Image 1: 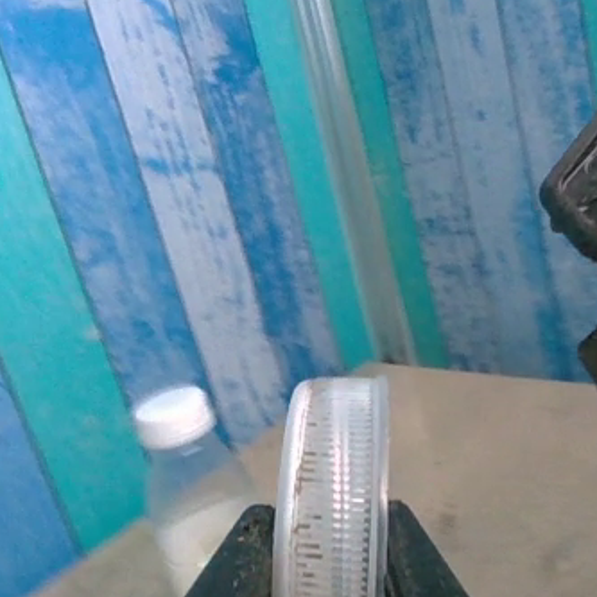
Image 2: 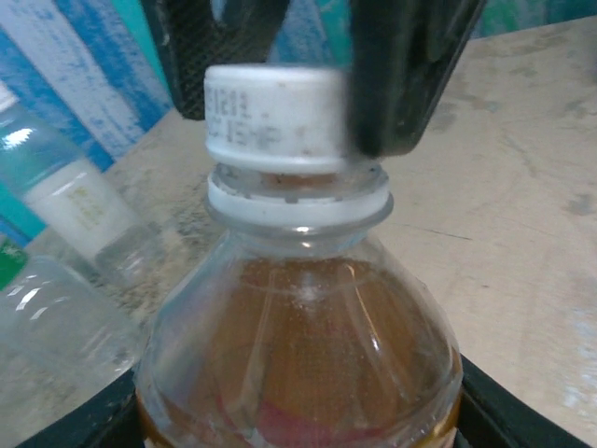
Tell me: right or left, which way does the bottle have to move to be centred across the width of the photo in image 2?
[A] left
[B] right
[B] right
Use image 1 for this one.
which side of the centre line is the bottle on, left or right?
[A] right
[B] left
[B] left
